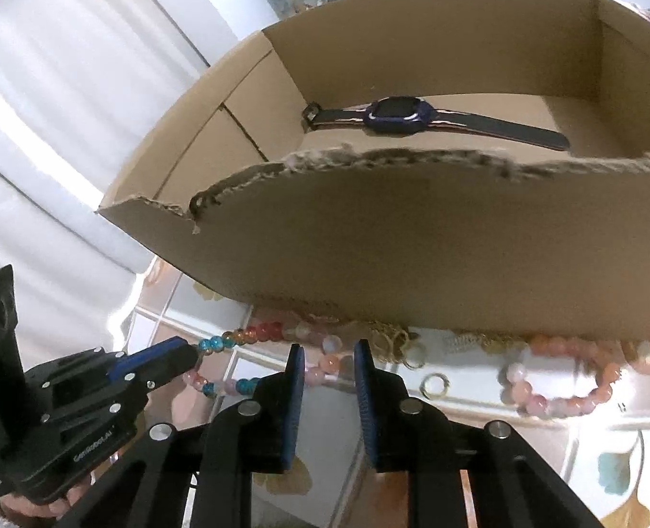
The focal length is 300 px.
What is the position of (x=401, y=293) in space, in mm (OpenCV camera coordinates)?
(26, 10, 99)

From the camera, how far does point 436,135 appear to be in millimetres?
182

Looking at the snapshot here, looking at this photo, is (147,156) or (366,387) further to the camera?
(147,156)

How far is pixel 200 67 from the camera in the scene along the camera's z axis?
1229mm

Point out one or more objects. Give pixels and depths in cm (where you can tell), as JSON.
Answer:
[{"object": "gold ring", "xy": [434, 386]}, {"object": "pink bracelet", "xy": [564, 386]}, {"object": "watch", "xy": [425, 120], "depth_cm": 18.7}]

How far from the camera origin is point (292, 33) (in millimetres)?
196

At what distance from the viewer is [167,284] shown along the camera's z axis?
9.05 inches

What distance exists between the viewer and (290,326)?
6.32 inches

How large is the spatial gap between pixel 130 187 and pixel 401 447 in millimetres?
162

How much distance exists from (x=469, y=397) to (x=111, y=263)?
1284 mm

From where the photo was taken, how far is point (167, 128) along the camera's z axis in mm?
142

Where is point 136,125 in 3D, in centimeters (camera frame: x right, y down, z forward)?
(-81.4, -61.3, 98.2)

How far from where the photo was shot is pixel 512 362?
0.334ft

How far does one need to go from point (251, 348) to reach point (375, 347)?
74mm

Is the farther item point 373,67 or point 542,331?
point 373,67

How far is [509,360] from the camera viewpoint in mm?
103

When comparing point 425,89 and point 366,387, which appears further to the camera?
point 425,89

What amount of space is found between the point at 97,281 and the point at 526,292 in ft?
4.247
